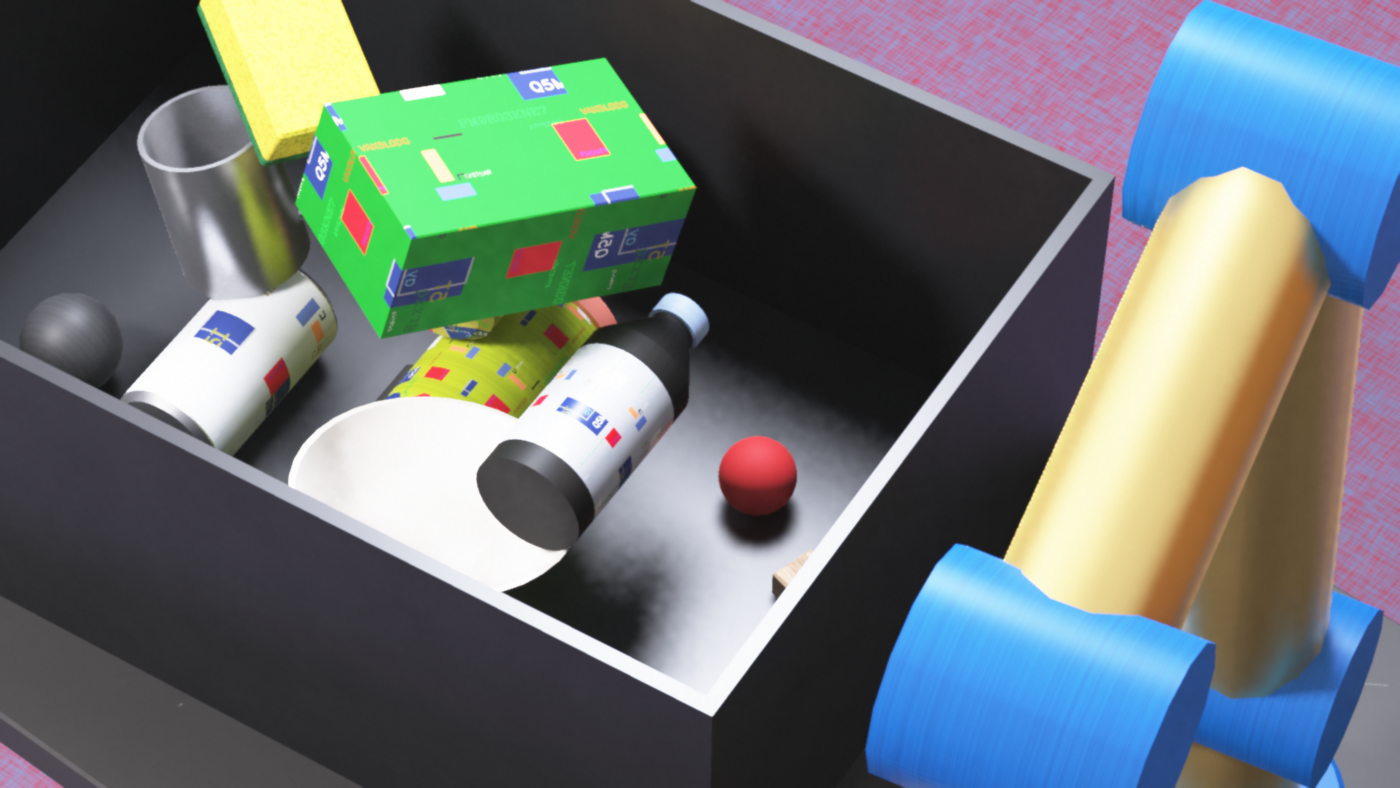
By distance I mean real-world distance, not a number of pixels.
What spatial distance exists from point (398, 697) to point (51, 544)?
0.22 m

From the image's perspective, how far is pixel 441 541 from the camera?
7.476 ft

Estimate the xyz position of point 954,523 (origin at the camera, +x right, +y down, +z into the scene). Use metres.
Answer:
(0.132, 0.067, 2.267)

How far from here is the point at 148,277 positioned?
2494mm

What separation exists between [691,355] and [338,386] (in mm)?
198

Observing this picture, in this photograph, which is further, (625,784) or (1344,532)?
(1344,532)

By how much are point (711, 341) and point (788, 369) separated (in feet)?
0.16

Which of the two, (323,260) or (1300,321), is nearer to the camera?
(1300,321)

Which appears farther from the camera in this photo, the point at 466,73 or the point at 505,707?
the point at 466,73

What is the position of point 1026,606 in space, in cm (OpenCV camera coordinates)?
(12.2, 7.9, 163.3)

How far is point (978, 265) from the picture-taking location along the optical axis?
7.729 feet

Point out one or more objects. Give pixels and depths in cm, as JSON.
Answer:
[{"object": "bottle", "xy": [592, 426], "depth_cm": 222.8}, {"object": "box", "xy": [493, 196], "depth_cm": 220.1}]

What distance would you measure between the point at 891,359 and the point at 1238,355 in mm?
781

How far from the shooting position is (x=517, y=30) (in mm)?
2436

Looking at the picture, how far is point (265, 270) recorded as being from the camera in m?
2.39

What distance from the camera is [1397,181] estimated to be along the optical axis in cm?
169.5

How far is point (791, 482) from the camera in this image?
2.37 metres

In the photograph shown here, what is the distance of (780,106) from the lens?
7.726ft
